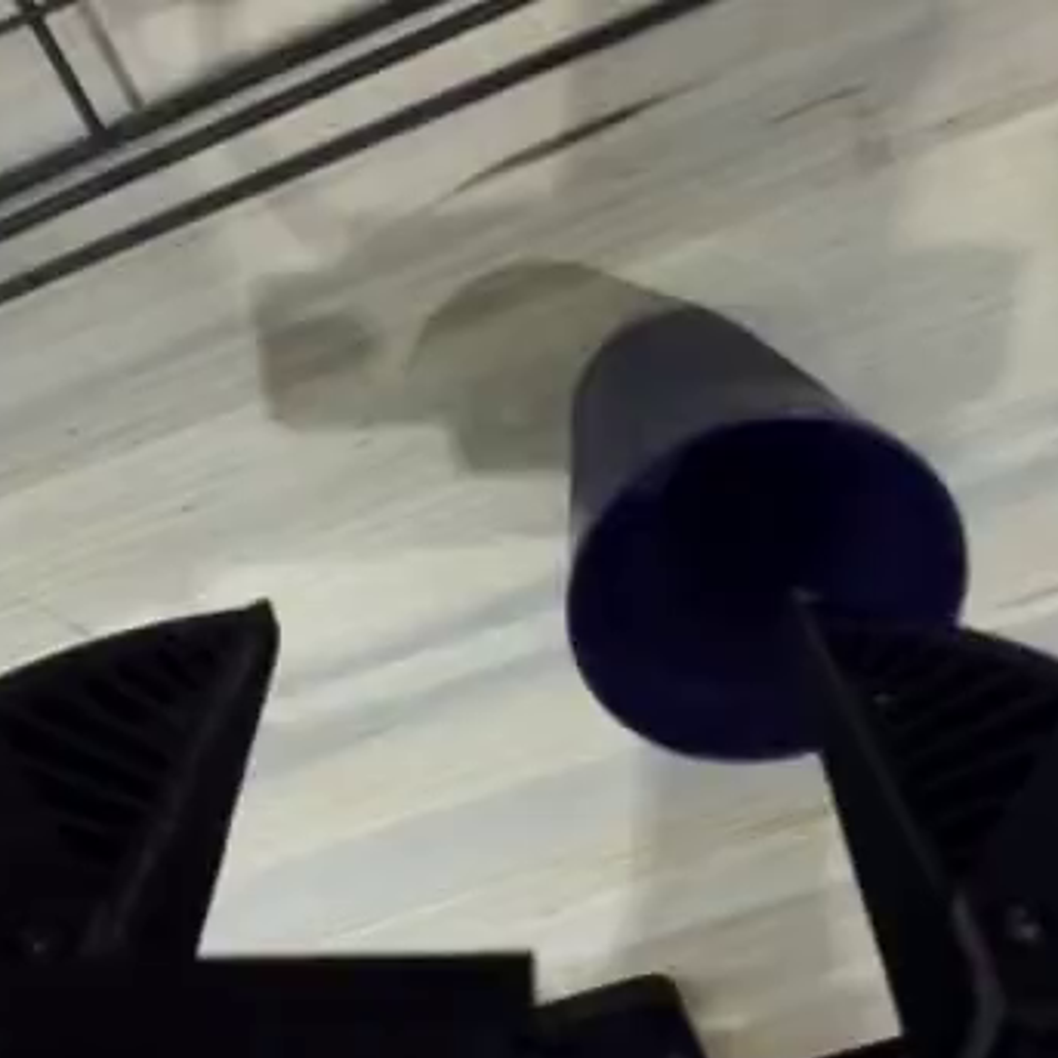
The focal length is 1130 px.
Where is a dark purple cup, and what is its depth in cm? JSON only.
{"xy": [754, 504], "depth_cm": 29.3}
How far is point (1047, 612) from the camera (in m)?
0.339
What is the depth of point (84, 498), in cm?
30.8
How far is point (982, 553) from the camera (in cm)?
32.9
